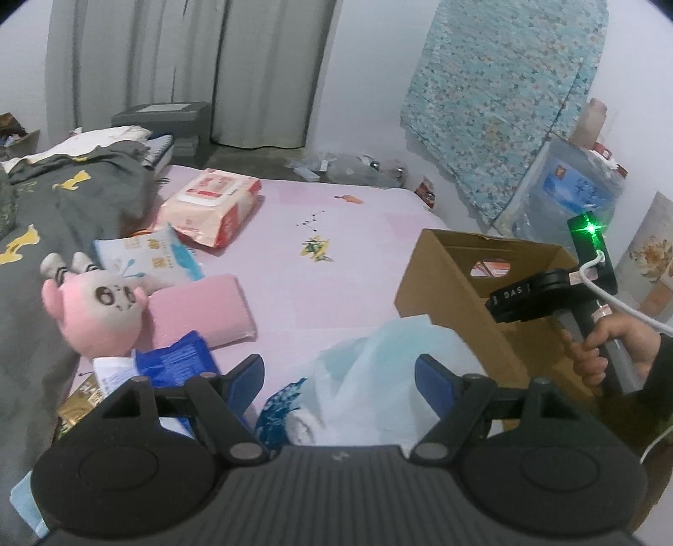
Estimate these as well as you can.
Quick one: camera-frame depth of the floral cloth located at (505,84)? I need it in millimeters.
around 1012 millimeters
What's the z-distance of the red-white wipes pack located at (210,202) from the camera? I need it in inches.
around 16 inches
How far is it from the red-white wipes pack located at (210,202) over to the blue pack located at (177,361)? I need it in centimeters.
around 30 centimeters
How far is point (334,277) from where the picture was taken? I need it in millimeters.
around 431 millimeters
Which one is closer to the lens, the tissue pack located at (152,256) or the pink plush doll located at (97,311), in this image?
the pink plush doll
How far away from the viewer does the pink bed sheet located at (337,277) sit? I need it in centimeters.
around 43 centimeters
